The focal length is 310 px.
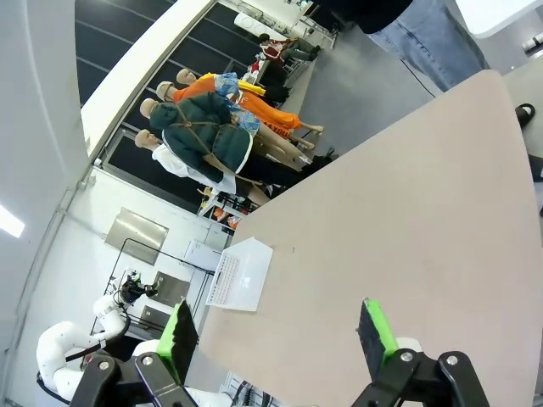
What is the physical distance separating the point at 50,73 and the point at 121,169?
2.564 meters

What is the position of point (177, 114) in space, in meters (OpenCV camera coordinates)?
(-0.684, -0.719, 2.053)

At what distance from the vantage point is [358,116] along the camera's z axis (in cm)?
253.3

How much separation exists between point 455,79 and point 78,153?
399.2cm

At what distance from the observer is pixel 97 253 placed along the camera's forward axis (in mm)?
3727

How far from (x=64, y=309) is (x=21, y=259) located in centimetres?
97.7

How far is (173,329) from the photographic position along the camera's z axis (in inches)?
4.57

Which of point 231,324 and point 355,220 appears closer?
point 355,220

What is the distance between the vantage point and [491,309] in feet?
0.929

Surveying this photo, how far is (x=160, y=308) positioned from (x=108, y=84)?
11.299ft

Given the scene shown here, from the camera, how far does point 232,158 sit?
7.064 ft

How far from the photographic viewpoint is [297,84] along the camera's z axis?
4854 mm

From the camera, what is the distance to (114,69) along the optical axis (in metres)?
4.081

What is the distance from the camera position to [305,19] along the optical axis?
474.0 cm

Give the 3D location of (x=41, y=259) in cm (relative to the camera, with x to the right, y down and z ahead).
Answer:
(-306.4, 58.5, 324.2)

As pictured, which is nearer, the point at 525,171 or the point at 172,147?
the point at 525,171

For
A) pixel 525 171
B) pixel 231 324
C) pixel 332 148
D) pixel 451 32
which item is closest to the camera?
pixel 525 171

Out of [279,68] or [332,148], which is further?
[279,68]

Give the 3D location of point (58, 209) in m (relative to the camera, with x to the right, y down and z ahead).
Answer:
(-2.943, -0.068, 3.499)

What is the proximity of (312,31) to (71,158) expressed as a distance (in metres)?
4.374

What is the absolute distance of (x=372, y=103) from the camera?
2404mm

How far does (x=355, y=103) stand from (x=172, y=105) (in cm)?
163.3

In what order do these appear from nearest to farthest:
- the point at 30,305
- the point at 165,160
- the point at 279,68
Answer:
the point at 165,160, the point at 30,305, the point at 279,68
